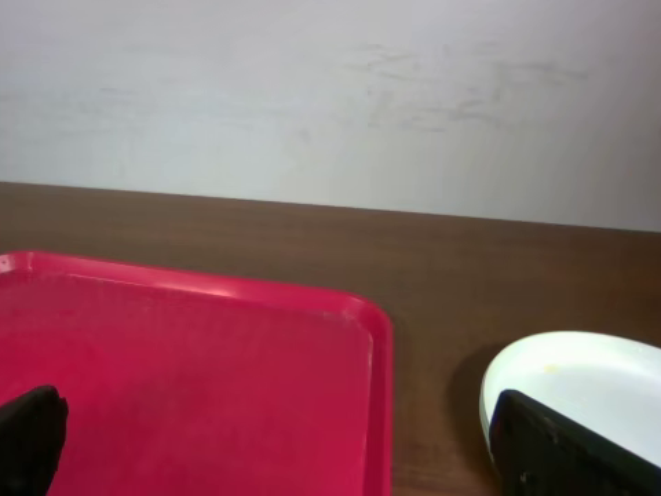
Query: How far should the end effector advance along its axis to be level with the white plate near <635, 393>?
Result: about 17.5cm
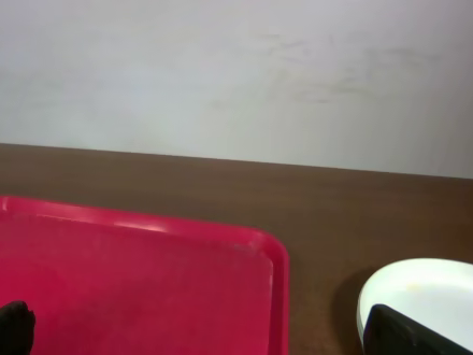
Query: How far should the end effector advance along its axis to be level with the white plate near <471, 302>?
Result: about 17.9cm
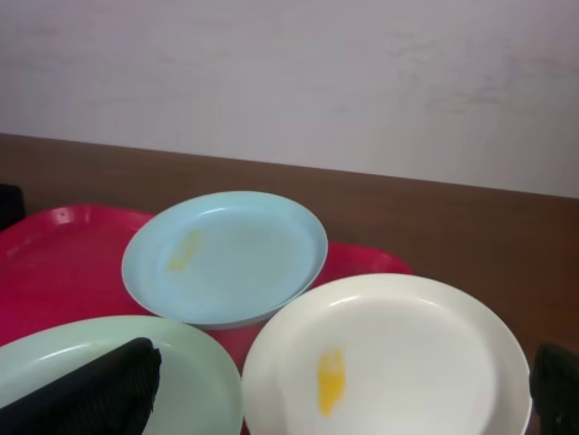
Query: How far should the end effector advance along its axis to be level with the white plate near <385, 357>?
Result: about 14.6cm
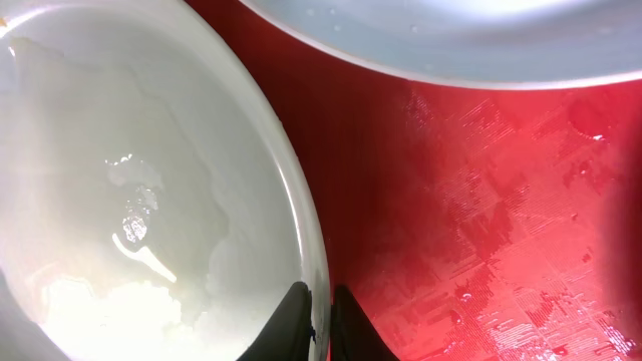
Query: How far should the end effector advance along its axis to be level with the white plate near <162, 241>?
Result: about 2.3cm
